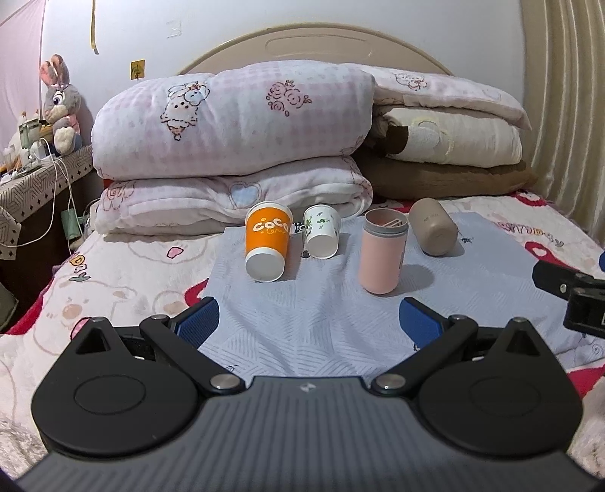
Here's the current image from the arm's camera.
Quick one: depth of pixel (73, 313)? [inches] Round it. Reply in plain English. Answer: The range from the camera to pixel (73, 313) is 13 in.
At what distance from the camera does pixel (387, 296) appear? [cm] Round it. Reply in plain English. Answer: Pixel (387, 296) has a depth from the camera of 39 cm.
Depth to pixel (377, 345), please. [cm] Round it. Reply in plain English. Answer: From the lens, pixel (377, 345) is about 32 cm away.
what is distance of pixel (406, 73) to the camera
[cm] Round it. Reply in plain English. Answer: Pixel (406, 73) lies at roughly 65 cm from the camera.
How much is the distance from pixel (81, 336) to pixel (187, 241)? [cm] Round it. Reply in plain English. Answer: The Euclidean distance from pixel (81, 336) to pixel (187, 241) measures 52 cm.
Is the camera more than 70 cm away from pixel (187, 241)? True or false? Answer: false
